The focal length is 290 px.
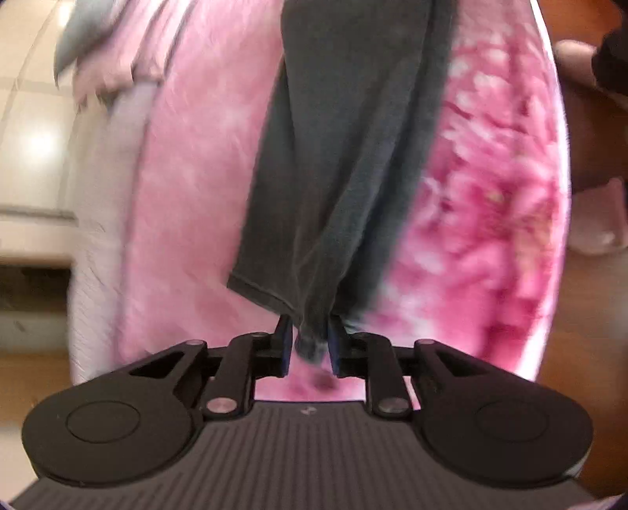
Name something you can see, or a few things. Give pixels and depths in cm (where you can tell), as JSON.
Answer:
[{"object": "pink rose-pattern blanket", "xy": [196, 204]}, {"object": "light garment", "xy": [105, 74], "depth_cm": 49.1}, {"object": "dark grey garment", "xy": [337, 168]}]

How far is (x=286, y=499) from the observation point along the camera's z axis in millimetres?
35

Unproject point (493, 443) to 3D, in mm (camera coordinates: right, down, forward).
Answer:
(38, 38, 41)

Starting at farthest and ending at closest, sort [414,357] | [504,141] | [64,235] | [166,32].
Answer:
[64,235] → [166,32] → [504,141] → [414,357]

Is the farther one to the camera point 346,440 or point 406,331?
point 406,331

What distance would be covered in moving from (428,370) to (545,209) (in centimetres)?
12.1

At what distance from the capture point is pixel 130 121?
22.85 inches

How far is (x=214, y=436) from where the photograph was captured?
0.05 meters

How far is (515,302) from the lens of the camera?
0.13m

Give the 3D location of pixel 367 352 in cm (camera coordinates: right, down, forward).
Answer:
(1.9, 3.2, 9.1)

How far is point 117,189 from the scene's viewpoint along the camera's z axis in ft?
1.95

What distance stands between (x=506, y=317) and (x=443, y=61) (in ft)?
0.55

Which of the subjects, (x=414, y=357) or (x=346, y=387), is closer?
(x=414, y=357)

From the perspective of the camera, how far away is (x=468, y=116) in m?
0.15

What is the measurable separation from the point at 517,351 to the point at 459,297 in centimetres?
4.9

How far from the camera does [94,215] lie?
584 millimetres

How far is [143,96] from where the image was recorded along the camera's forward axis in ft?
1.90

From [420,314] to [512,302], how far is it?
56mm
